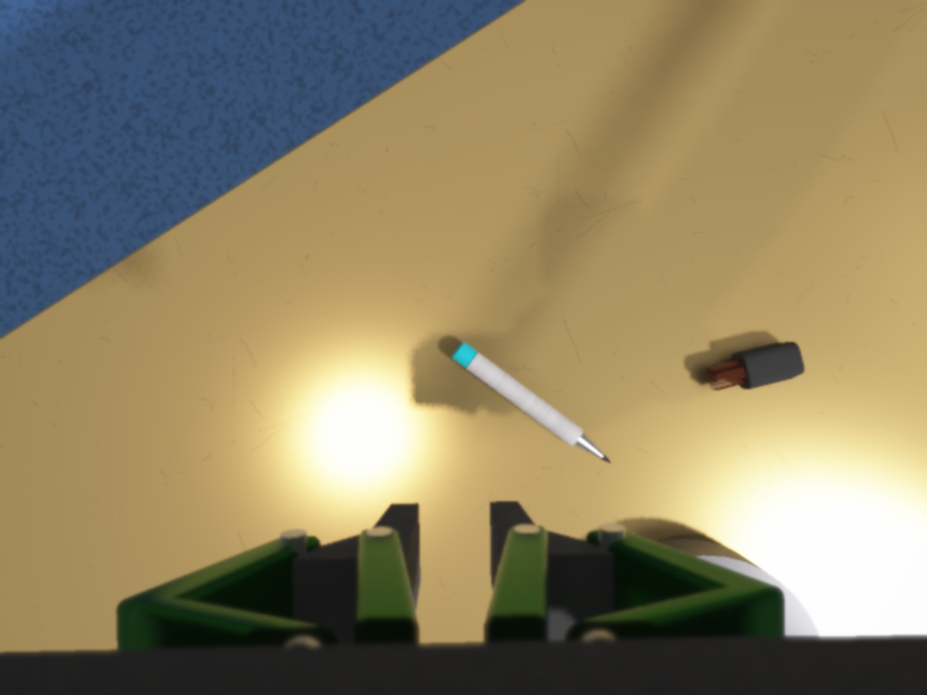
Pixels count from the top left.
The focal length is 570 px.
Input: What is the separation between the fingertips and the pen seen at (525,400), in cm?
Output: 15.1
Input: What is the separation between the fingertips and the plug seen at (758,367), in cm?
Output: 20.5
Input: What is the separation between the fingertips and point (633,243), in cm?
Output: 20.4
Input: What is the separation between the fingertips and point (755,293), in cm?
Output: 22.9
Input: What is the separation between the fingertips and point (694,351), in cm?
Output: 20.1
